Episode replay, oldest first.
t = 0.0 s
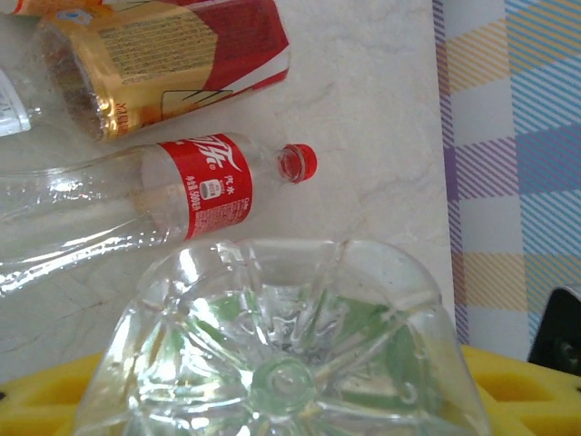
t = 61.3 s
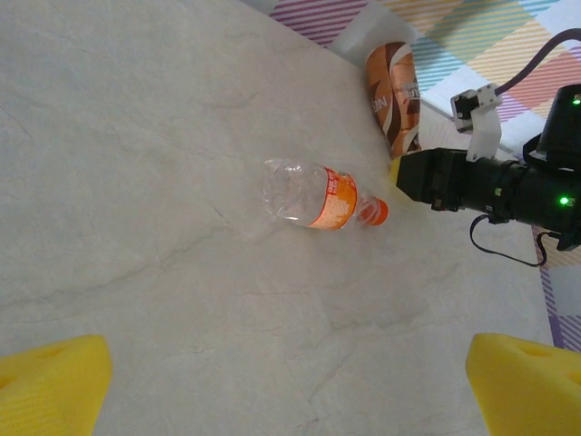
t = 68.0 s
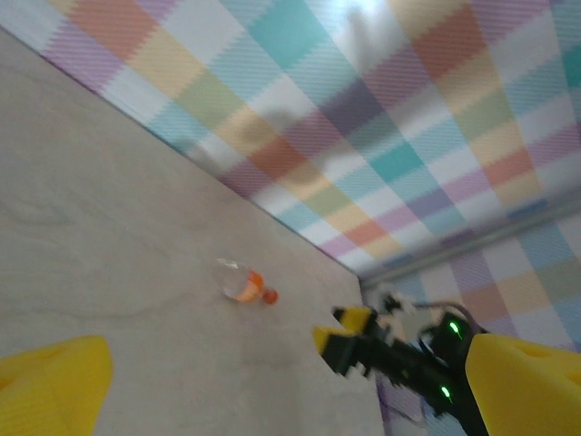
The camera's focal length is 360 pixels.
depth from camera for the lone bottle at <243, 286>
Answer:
around 58.3cm
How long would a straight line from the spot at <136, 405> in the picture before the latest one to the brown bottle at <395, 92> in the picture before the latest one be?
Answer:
around 41.9cm
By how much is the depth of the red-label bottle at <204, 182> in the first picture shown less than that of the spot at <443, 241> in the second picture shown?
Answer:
28.1cm
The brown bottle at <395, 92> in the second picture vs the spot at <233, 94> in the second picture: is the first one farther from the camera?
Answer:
yep
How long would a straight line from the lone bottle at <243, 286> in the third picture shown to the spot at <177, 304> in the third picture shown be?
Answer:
around 10.9cm
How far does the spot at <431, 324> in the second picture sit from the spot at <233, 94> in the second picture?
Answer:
around 34.5cm
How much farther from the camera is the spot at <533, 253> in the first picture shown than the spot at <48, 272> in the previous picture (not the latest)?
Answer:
28.1cm
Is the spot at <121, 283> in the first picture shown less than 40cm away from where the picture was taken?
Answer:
yep
